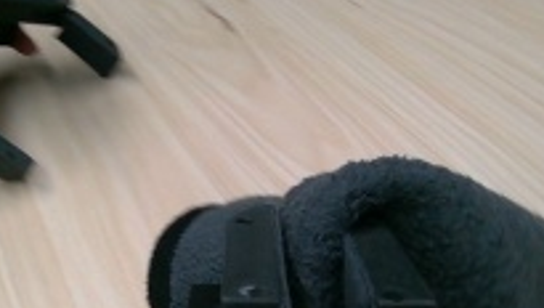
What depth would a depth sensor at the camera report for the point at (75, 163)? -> about 30.5 cm
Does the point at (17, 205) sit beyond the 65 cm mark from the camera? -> no
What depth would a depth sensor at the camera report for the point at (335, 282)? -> about 9.0 cm
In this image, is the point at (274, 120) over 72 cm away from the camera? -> no
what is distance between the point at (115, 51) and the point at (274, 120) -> about 11.4 cm
